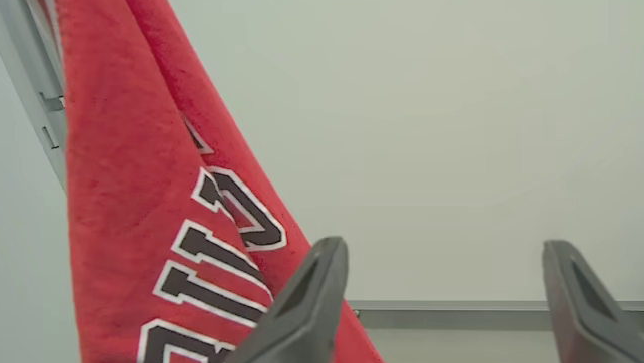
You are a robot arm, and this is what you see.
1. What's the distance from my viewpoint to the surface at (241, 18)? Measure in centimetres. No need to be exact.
72 centimetres
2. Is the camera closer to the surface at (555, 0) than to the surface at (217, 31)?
Yes
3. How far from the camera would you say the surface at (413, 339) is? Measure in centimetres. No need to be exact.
82 centimetres
